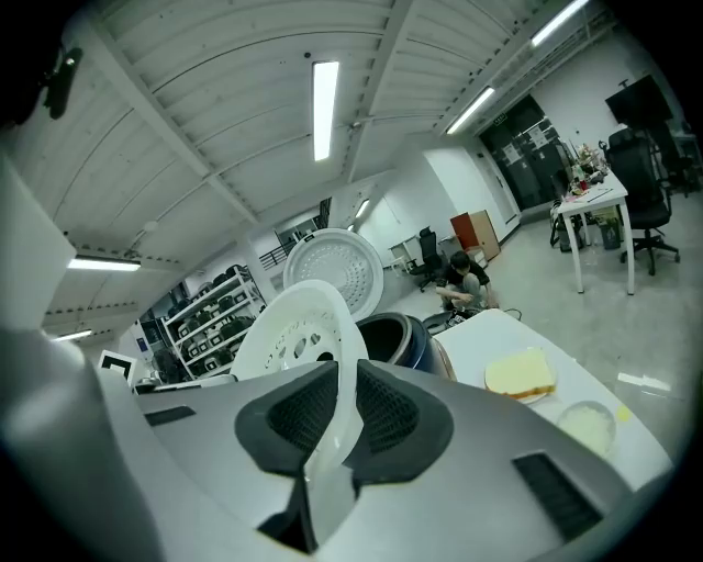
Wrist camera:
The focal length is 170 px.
From the camera, how far is the spot at pixel <410, 197>?
About 3.4 meters.
What's the range from the camera to the spot at pixel <393, 143>?
About 2.6 meters.
Is the spot at pixel <336, 277> nearer the camera than the spot at pixel <243, 188>, or is it the reverse?
The spot at pixel <336, 277>.
